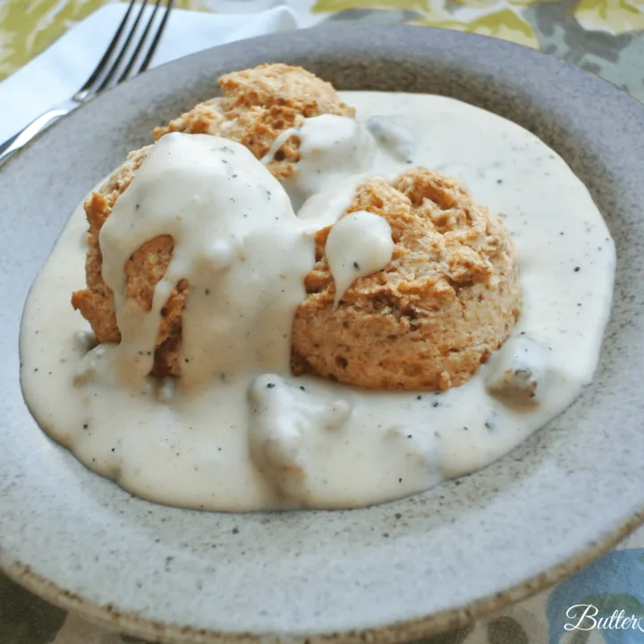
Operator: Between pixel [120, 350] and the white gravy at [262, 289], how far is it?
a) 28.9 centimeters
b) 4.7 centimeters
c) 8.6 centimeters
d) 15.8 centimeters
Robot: b
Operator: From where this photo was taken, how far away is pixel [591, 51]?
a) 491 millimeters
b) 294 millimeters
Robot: a
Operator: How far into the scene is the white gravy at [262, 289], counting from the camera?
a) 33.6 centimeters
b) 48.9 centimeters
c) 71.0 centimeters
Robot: a
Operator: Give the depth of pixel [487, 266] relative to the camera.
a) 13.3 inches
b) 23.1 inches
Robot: a
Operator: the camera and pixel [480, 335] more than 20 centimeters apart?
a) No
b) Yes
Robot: b
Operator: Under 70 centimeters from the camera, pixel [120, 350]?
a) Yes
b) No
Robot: a
